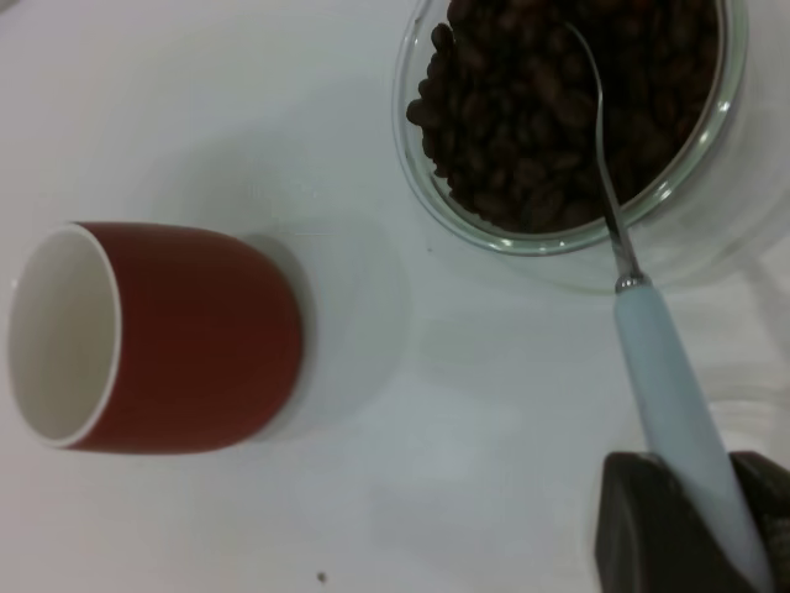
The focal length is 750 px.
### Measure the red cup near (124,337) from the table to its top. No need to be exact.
It stands 4 inches high.

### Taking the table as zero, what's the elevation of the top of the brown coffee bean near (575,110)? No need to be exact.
It reaches 3 inches.

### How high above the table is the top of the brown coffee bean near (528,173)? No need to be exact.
Its top is 3 inches up.

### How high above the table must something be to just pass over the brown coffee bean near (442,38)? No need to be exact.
It reaches 3 inches.

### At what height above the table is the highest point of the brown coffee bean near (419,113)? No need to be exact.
It reaches 3 inches.

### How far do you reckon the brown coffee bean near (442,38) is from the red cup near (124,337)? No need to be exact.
About 5 inches, straight-line.

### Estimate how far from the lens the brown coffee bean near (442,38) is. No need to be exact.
Somewhere near 8 inches.

